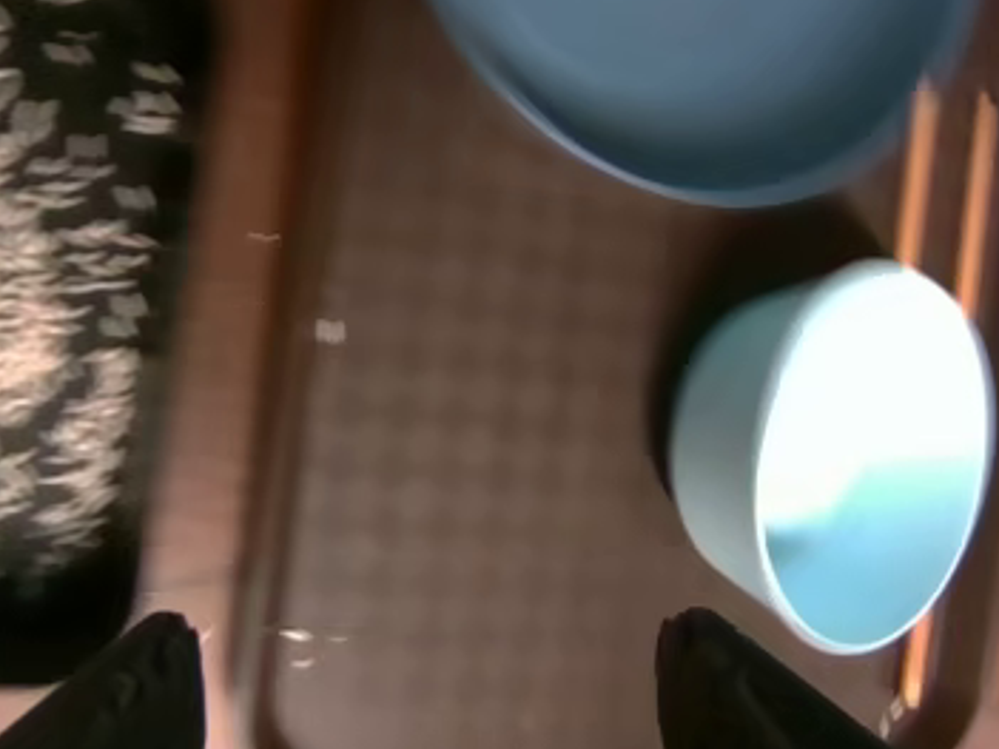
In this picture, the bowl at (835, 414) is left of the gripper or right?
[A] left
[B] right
B
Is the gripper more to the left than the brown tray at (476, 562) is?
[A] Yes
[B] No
A
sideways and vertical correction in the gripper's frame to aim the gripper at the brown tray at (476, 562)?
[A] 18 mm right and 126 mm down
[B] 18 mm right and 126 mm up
A
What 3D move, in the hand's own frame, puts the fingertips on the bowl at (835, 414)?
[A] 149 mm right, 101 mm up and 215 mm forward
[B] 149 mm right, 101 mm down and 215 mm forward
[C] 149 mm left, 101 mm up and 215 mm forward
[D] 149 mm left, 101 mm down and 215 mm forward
B
